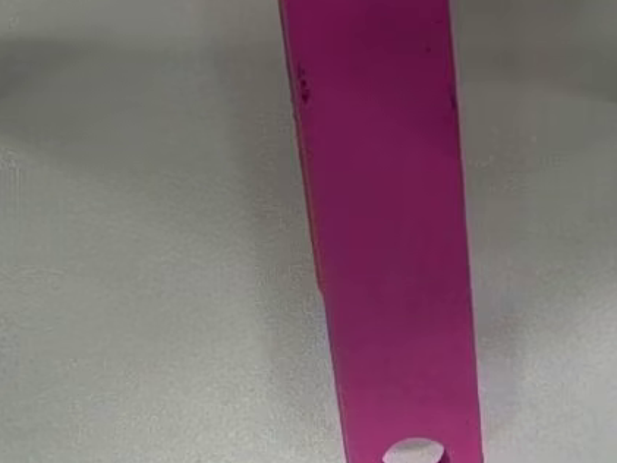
Input: So how far away from us is the pink bar seen at (x=374, y=93) in this picture, in cm? Format: JSON
Output: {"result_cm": 11}
Input: What is the depth value of point (x=175, y=128), in cm? Format: JSON
Output: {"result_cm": 13}
Input: What depth does the camera see point (x=244, y=27) at, in cm? Format: JSON
Output: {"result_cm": 12}
Input: Given point (x=438, y=16) and point (x=608, y=435), return the one closer to the camera. Format: JSON
Output: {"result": "point (x=438, y=16)"}
